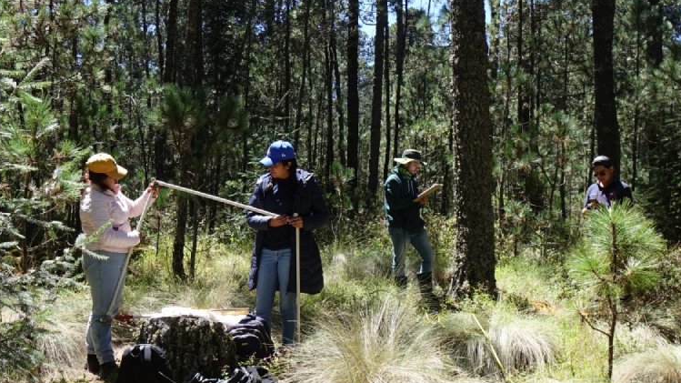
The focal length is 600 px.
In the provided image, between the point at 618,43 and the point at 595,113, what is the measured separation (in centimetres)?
1408

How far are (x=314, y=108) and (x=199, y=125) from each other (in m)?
26.6

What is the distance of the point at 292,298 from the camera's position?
518cm

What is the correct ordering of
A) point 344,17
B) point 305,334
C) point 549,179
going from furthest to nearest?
point 344,17, point 549,179, point 305,334

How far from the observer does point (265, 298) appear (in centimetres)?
521

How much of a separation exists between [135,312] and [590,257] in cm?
449

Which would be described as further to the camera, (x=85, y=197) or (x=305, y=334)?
(x=305, y=334)

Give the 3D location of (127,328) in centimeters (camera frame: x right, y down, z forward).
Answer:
(-212, 137, 591)

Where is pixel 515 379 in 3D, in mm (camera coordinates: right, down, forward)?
(1286, 1386, 4397)

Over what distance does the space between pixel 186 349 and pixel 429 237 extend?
6.95m

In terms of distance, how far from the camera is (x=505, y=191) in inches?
495

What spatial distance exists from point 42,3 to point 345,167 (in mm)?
7048

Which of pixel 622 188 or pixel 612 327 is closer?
pixel 612 327

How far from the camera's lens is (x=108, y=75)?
15214 millimetres

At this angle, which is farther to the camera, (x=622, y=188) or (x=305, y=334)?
(x=622, y=188)

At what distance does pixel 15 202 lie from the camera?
10.7 feet

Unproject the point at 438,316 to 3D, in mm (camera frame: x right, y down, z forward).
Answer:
(937, 1190, 5695)

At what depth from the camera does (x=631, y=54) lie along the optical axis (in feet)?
64.5

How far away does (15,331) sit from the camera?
10.6 feet

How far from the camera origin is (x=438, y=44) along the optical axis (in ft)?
88.3

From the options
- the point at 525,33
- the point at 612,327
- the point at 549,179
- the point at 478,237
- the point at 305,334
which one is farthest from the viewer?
the point at 525,33

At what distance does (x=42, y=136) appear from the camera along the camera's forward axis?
6.50 metres

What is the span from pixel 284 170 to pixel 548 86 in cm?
1804
